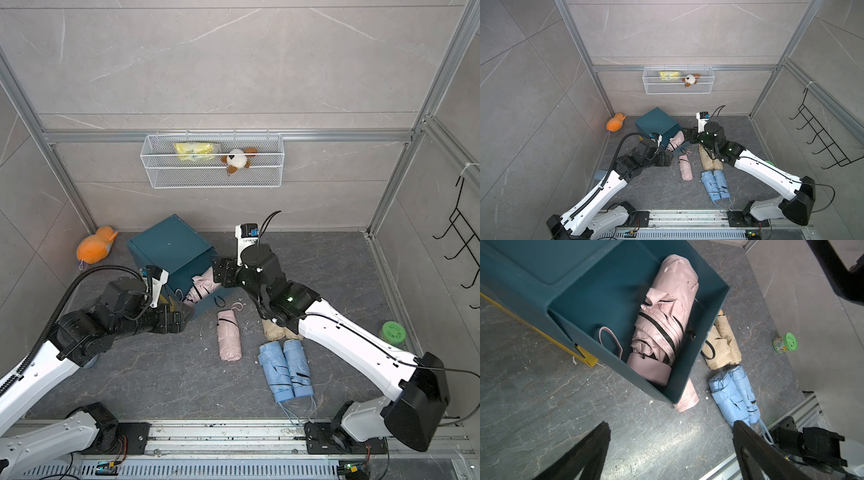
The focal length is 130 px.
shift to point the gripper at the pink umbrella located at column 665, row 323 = Left 1 cm, up 5 cm.
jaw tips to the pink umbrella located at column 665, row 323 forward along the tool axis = 10 cm.
